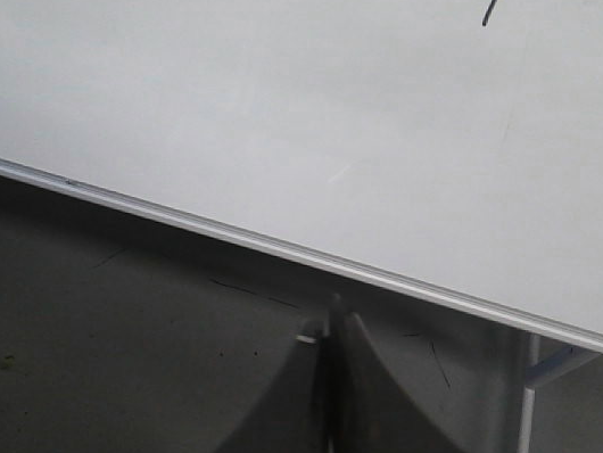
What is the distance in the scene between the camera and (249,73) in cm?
42.1

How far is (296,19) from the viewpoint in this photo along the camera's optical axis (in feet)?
1.287

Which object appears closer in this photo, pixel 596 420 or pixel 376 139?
pixel 376 139

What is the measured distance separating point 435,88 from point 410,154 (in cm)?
5.4

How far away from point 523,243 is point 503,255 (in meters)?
0.019

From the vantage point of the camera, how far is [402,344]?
1158 mm

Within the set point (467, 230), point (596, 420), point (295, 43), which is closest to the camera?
point (295, 43)

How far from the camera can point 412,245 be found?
1.516 feet

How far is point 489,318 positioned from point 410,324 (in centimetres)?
71.7

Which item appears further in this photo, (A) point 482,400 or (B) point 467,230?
(A) point 482,400

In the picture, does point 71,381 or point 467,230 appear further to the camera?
point 71,381

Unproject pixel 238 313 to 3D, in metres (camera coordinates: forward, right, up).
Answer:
(1.180, -0.131, -0.181)

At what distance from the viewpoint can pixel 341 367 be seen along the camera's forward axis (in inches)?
3.58

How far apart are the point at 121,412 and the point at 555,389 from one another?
2.766ft

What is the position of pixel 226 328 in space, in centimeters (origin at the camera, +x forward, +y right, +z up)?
(116.5, -15.2, -20.8)

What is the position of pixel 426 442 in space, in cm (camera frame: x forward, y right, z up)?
(7.0, 1.6, -2.7)

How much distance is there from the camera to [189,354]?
113.9 centimetres

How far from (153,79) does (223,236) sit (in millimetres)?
145

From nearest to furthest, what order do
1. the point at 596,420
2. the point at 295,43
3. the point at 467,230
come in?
1. the point at 295,43
2. the point at 467,230
3. the point at 596,420

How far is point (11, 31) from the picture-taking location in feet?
1.486

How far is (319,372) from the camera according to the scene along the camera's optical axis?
9.0 centimetres

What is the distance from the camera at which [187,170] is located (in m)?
0.479

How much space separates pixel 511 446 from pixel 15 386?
94.4 centimetres
